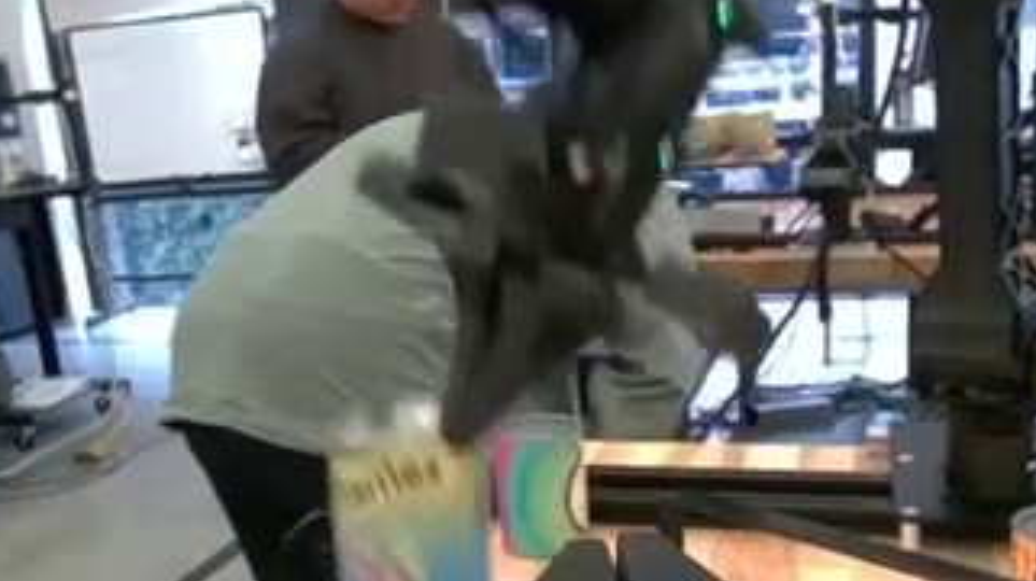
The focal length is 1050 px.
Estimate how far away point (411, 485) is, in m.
0.43
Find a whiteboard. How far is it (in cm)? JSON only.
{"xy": [166, 66], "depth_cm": 496.4}
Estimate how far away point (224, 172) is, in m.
5.03
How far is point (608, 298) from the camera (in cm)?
39.8
